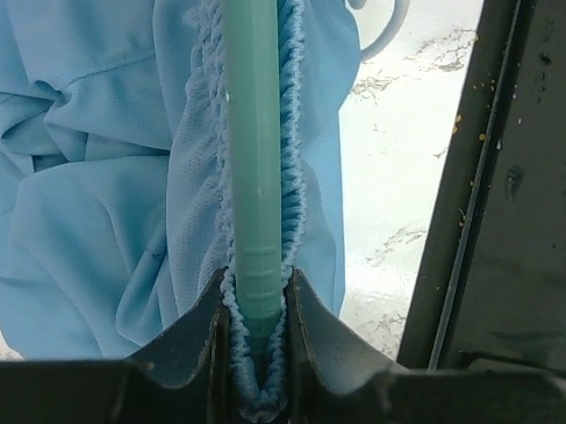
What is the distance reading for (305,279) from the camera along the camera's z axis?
0.129 m

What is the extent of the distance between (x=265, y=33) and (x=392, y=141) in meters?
0.198

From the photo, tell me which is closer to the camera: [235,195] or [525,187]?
[235,195]

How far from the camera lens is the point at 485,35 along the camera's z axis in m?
0.277

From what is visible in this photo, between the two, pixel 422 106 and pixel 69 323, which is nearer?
pixel 69 323

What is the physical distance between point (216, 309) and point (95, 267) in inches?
6.50

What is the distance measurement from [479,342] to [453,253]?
0.194 ft

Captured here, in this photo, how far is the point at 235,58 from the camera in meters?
0.095

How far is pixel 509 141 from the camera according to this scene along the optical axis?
0.922 feet

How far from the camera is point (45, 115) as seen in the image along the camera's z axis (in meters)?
0.226

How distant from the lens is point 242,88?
0.096 metres

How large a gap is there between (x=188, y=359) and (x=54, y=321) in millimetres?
215

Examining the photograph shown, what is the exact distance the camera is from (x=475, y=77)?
27.9cm

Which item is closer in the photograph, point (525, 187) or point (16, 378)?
point (16, 378)

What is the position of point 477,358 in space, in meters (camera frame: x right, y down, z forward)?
(0.123, 0.093, 0.289)

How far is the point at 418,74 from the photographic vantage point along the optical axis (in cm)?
27.6

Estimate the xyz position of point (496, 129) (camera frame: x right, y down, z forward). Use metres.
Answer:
(0.130, -0.050, 0.282)
